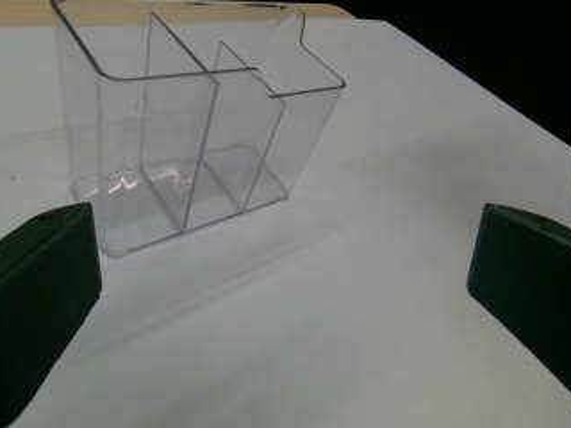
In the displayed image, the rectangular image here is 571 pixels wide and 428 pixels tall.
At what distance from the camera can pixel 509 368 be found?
0.748ft

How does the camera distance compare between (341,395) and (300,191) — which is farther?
(300,191)

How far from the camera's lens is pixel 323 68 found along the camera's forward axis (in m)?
0.210

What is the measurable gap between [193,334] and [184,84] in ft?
0.363

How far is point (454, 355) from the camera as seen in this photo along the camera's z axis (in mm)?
221

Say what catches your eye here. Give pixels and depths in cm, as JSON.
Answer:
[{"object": "organizer", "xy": [191, 134], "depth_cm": 15.8}]

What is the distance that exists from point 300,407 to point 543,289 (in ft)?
0.415

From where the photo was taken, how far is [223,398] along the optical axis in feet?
0.537

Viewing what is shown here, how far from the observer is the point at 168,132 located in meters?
0.149

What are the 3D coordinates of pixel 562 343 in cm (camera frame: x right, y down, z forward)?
(5.2, 2.4, 7.5)

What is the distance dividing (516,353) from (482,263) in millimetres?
186

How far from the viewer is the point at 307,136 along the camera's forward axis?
215mm

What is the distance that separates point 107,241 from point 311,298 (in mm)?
109

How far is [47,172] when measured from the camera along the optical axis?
210 mm

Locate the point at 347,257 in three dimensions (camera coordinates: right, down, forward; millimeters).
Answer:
(38, 27, 243)

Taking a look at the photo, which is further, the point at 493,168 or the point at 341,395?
the point at 493,168

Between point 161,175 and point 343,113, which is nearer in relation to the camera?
point 161,175

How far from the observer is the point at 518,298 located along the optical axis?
0.083m
